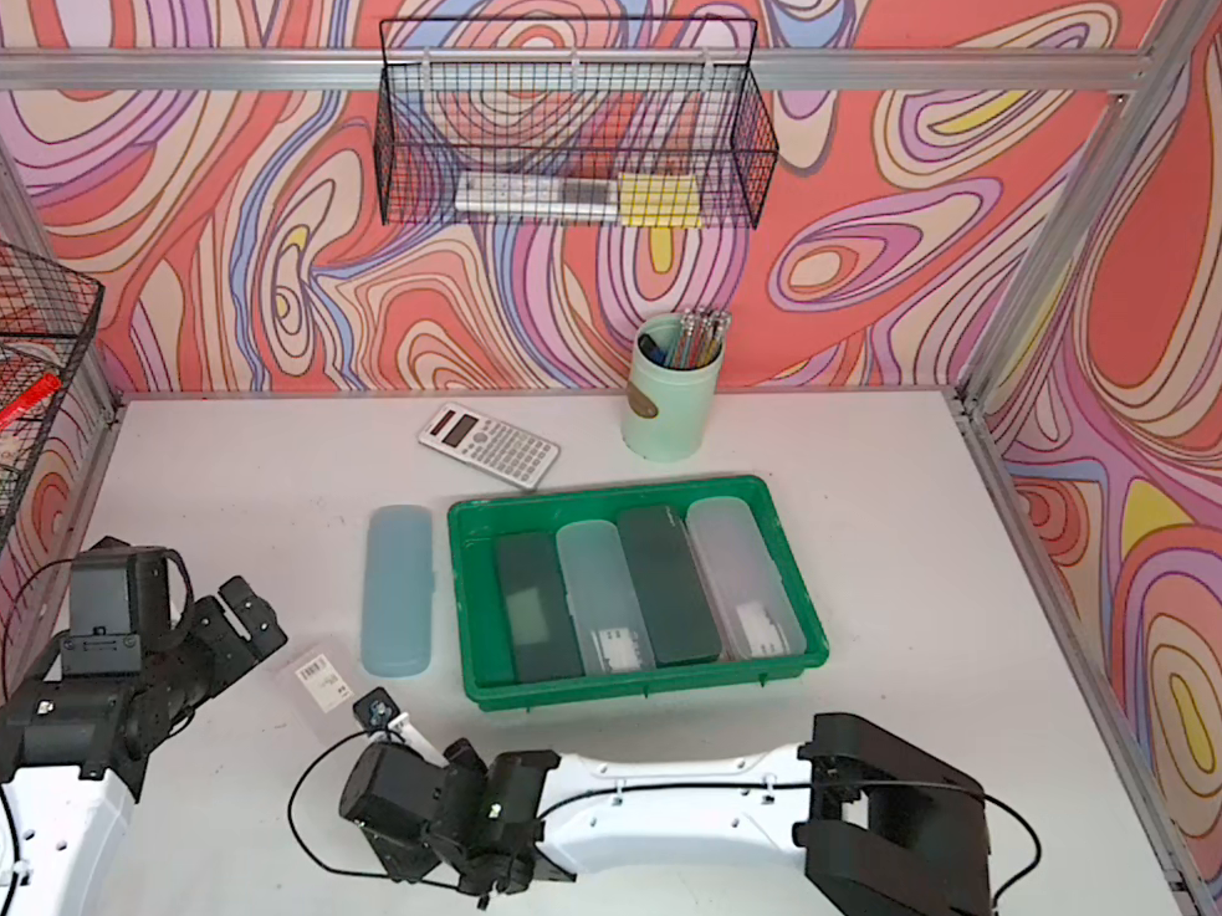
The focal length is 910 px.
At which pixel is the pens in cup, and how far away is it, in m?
(700, 333), 1.062 m
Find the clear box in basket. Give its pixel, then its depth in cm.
(574, 195), 83.7 cm
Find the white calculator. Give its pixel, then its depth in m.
(515, 455), 1.150 m
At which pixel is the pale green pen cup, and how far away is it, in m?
(669, 413), 1.099 m
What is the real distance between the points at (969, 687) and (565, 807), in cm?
60.4
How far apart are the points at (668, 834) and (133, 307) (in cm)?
94.5
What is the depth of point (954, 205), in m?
1.061
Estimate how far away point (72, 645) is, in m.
0.566
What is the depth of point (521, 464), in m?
1.142
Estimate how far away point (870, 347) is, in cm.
123.1
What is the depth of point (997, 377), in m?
1.222
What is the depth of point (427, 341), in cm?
120.6
